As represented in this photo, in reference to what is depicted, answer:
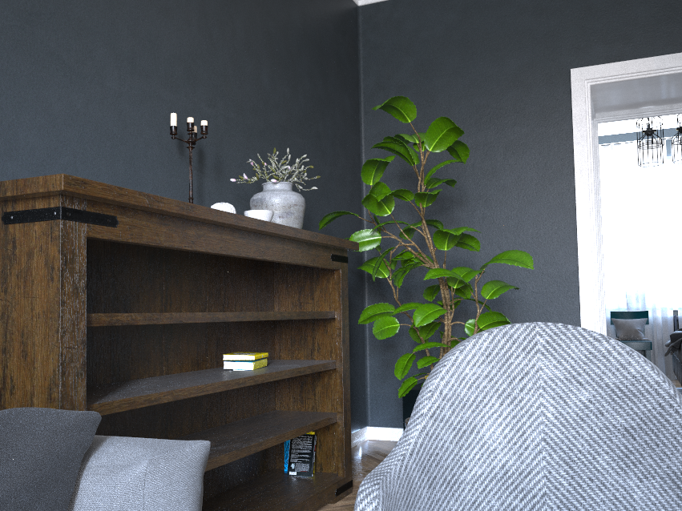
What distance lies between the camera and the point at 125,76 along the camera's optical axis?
8.48 feet

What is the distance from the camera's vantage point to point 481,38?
4.60 metres

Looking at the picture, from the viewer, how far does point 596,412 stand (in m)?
1.30

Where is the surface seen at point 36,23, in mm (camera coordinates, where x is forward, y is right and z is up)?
(2198, -948, 722)

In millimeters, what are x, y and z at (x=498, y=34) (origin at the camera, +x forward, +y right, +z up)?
(4562, 998, 1398)

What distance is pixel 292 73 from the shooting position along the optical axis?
154 inches

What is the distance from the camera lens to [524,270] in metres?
4.40

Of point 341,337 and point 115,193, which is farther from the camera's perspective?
point 341,337

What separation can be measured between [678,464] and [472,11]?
395 cm

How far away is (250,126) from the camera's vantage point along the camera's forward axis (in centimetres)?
344

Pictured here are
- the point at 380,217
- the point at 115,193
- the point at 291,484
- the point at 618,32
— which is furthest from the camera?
the point at 380,217

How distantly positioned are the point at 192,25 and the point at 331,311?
1.39 meters

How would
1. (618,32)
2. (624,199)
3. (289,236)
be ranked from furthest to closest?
1. (624,199)
2. (618,32)
3. (289,236)

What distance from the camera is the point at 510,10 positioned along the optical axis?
4543mm

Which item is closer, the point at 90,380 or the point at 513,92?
the point at 90,380

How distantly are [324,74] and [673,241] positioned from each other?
19.6 feet

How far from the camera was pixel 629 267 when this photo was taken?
330 inches

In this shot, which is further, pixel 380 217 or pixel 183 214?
pixel 380 217

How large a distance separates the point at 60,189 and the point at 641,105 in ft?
14.5

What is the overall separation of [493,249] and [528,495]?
3.27 meters

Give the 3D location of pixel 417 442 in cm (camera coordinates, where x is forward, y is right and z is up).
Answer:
(123, 13, -32)

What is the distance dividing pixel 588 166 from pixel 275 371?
2.51 m

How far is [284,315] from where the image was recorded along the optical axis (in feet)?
9.20
